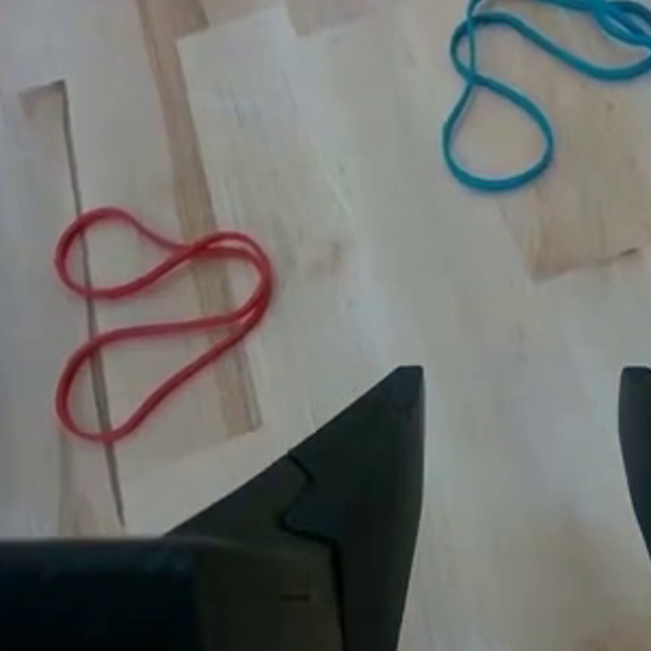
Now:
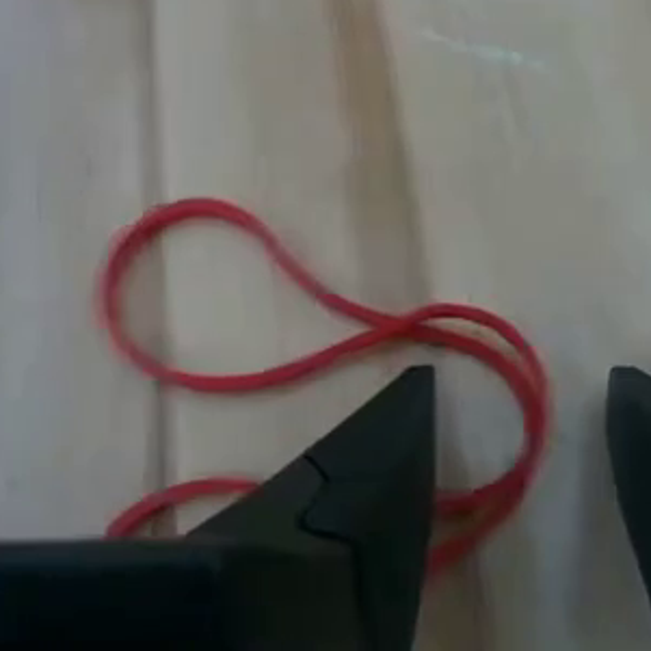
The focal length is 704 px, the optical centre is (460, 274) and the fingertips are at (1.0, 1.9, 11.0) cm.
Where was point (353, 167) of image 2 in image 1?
[176, 178]
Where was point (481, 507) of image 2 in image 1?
[241, 321]
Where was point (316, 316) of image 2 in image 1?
[160, 253]
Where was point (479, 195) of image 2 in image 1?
[239, 178]
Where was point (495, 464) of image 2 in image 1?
[248, 302]
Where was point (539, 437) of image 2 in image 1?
[269, 285]
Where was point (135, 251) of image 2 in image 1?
[72, 241]
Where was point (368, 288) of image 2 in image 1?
[185, 234]
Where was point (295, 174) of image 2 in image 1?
[146, 187]
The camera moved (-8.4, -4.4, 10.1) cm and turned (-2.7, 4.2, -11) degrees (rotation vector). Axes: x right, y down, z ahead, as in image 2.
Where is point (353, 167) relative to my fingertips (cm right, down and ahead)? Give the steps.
Match in image 1: (176, 178)
Lens distortion: small
With the camera's turn undone = (176, 178) rotated by (2.7, -4.2, 11) degrees = (139, 81)
Shift in x = 139 − 353 = -214 px
Pixels from centre = 139 − 460 = -321 px
Depth = (focal length × move right − pixels from centre × move ahead) / shift = (704 × (-8.4) − (-321) × 10.1) / (-214) = (-5913.6 − (-3242.1)) / (-214) = -2671.5 / (-214) = 12.5 cm
Right of the camera = (x − centre x) × depth / focal length = (353 − 460) × 12.5 / 704 = -1.9 cm
Down from the camera = (y − centre y) × depth / focal length = (167 − 274) × 12.5 / 704 = -1.9 cm
From the fingertips = (right, down, depth) − fingertips = (-1.9, -1.9, 12.5) − (1.0, 1.9, 11.0) = (-2.9, -3.8, 1.5) cm
Between the fingers? no
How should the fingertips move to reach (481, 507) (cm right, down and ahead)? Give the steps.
Match in image 1: (241, 321)
Lens distortion: small
With the camera's turn undone = (241, 321) rotated by (2.7, -4.2, 11) degrees = (182, 240)
Shift in x = 182 − 481 = -299 px
Pixels from centre = 182 − 460 = -278 px
Depth = (focal length × move right − pixels from centre × move ahead) / shift = (704 × (-8.4) − (-278) × 10.1) / (-299) = (-5913.6 − (-2807.8)) / (-299) = -3105.8 / (-299) = 10.4 cm
Right of the camera = (x − centre x) × depth / focal length = (481 − 460) × 10.4 / 704 = 0.3 cm
Down from the camera = (y − centre y) × depth / focal length = (507 − 274) × 10.4 / 704 = 3.4 cm
From the fingertips = (right, down, depth) − fingertips = (0.3, 3.4, 10.4) − (1.0, 1.9, 11.0) = (-0.7, 1.5, -0.6) cm
Between the fingers? maybe
